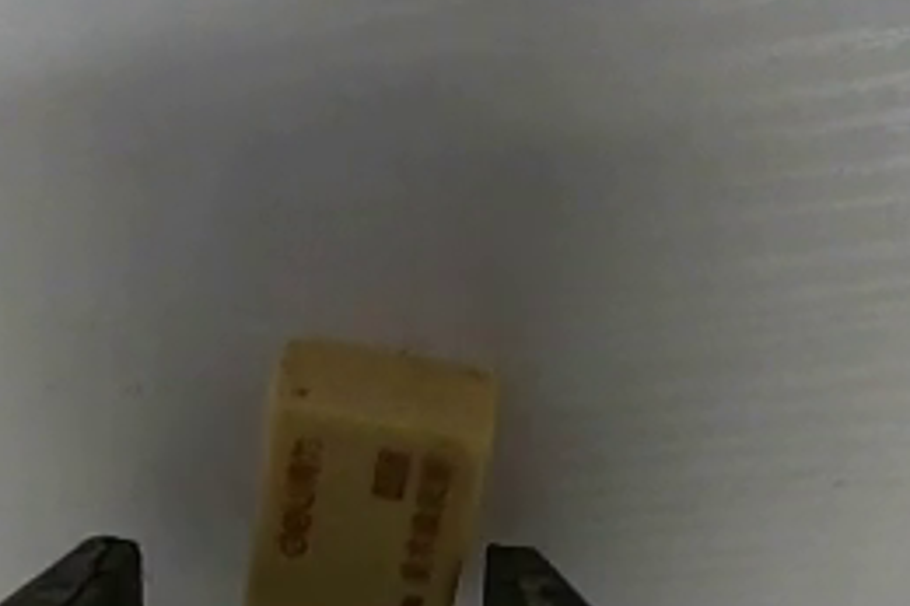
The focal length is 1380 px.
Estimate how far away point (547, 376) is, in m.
0.139
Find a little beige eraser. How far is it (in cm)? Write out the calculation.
Position in the image: (376, 506)
Edge pixels: (265, 489), (476, 522)
Size in the image = sqrt((476 - 265)^2 + (522 - 489)^2) = 214 px
True size: about 2.1 cm
Distance = focal length * true size / size in the image = 1380 * 2.1 / 214 = 13.5 cm
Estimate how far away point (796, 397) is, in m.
0.137
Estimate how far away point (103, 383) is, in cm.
14.6
